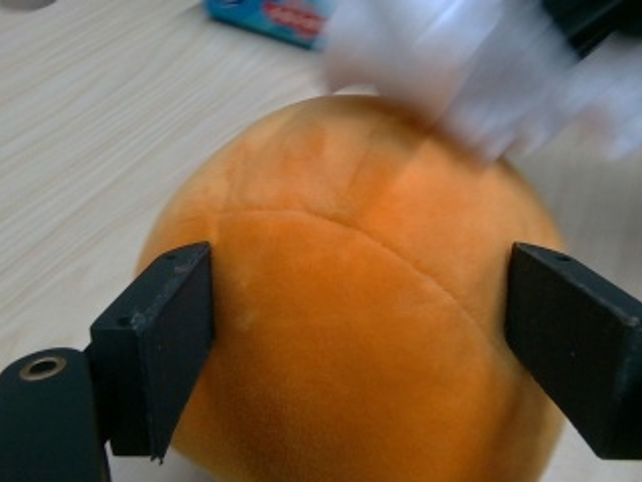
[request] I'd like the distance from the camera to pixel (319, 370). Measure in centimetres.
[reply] Approx. 8.6 cm
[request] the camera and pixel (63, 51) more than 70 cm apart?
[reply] Nope
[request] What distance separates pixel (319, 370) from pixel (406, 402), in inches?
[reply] Approx. 0.7 in
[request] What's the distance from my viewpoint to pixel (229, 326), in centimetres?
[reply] Approx. 9.1 cm
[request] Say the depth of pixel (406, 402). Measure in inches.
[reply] Approx. 3.3 in
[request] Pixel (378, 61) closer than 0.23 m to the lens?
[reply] Yep
